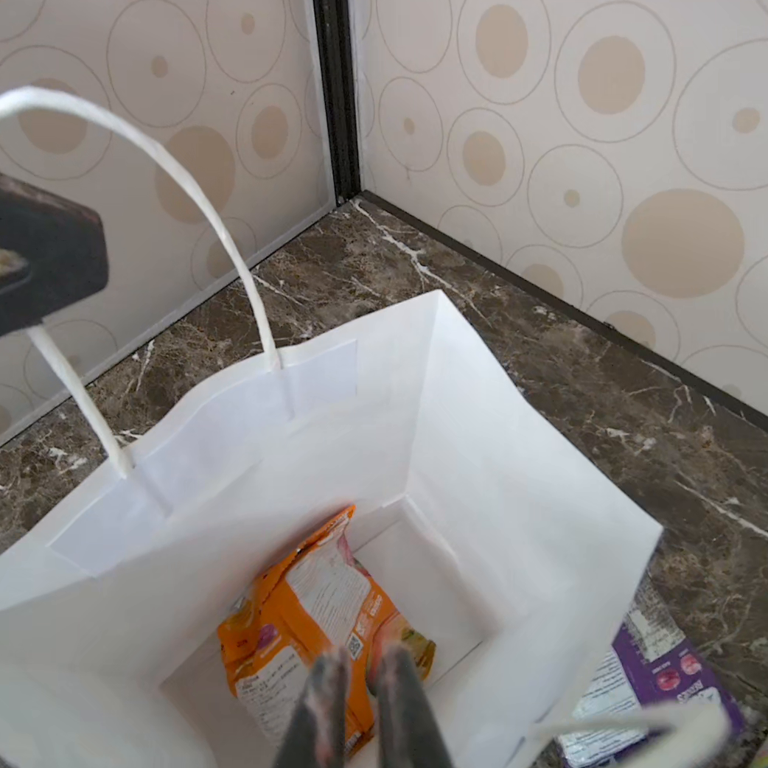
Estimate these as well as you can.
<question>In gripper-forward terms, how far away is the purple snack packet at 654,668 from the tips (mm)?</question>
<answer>158</answer>
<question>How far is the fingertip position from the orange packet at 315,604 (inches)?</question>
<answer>10.2</answer>
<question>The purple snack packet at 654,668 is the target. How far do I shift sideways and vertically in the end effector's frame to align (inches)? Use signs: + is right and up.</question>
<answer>8.0, -8.7</answer>
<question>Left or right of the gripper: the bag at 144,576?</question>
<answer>left</answer>
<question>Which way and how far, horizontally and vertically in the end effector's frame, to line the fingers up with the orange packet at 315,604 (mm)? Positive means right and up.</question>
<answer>-28, -184</answer>
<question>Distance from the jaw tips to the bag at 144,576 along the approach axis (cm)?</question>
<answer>10.1</answer>
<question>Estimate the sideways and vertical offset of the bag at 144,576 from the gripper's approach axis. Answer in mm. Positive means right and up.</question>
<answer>-95, -79</answer>
